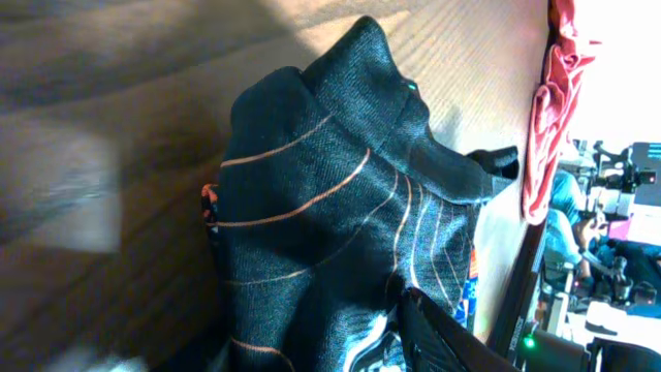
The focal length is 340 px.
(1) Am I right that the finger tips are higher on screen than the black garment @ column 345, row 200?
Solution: no
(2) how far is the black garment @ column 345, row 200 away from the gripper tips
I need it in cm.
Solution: approximately 4.0 centimeters
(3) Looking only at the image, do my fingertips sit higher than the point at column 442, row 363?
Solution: yes
